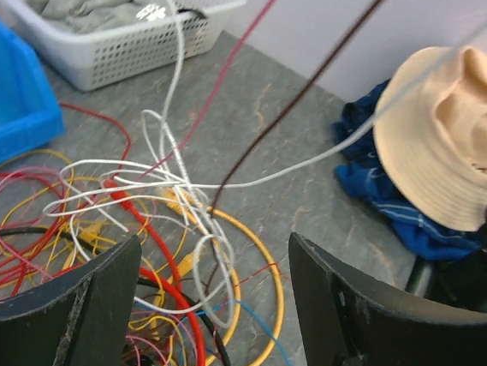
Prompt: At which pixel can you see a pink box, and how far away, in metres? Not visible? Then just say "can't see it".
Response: can't see it

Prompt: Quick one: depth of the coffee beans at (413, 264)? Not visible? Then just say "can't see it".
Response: can't see it

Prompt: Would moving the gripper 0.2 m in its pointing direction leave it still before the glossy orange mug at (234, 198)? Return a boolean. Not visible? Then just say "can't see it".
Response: can't see it

